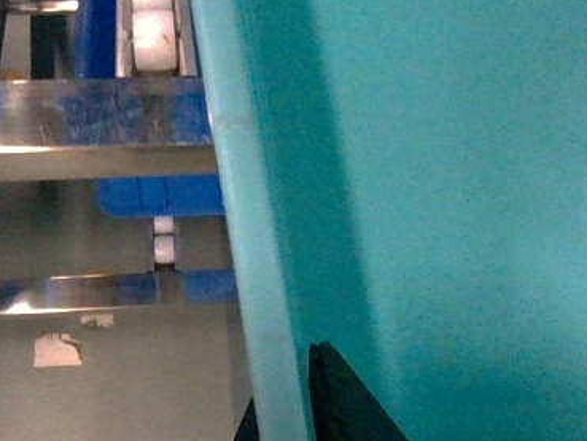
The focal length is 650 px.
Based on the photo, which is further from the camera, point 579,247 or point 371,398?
point 579,247

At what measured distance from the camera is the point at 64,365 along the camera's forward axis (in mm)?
880

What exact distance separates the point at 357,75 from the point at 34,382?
847mm

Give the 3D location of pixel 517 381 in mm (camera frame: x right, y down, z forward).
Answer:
(50, 36, 149)

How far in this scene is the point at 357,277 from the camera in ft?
0.478

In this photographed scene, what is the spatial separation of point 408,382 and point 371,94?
0.217 feet

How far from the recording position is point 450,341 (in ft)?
0.482

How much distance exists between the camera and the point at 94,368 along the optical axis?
2.909ft

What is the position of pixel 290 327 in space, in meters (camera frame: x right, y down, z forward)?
(-0.001, 0.012, 0.074)

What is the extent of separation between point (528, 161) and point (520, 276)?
27 millimetres

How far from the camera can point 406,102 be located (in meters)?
0.154

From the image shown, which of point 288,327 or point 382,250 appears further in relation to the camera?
point 382,250

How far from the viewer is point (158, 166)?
313 mm

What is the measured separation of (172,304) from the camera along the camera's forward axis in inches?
27.71

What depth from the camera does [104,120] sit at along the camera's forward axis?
0.300 metres

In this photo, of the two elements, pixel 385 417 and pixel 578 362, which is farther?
pixel 578 362

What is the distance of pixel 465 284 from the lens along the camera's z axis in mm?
149

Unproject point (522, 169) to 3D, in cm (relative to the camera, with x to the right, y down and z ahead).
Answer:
(5.3, -1.2, 15.6)

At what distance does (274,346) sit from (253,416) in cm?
1.0

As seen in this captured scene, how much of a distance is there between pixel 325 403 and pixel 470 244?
0.079 m

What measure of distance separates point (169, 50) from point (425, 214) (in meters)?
0.225
